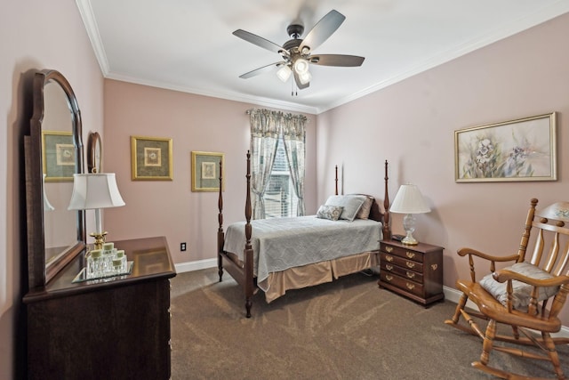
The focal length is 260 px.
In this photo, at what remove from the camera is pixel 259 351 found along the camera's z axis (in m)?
2.02

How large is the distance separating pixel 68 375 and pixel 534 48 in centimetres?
393

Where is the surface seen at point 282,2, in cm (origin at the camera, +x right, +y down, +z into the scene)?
(-2, -150, 206)

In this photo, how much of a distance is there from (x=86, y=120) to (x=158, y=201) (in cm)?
154

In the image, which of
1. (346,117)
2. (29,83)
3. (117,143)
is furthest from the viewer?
(346,117)

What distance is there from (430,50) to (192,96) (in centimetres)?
316

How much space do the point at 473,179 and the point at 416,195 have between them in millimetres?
550

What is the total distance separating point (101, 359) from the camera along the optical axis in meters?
1.22

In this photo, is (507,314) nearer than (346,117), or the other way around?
(507,314)

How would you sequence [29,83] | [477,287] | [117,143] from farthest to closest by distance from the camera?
[117,143] → [477,287] → [29,83]

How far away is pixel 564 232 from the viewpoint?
186 cm

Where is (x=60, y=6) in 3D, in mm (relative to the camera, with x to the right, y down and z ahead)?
(-1398, -1145, 1614)

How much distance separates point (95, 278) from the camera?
1270mm

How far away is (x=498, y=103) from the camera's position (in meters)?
2.49

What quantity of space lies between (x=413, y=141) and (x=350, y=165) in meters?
1.16

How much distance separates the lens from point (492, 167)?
2.52 m

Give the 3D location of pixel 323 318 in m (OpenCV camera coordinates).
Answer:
(0.38, 1.24, 2.51)

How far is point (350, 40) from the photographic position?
2.61 m

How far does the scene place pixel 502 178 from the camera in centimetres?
245

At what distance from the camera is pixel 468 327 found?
2.29 m

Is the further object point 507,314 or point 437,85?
point 437,85

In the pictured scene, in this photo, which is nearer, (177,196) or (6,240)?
(6,240)

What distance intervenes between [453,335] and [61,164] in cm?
315
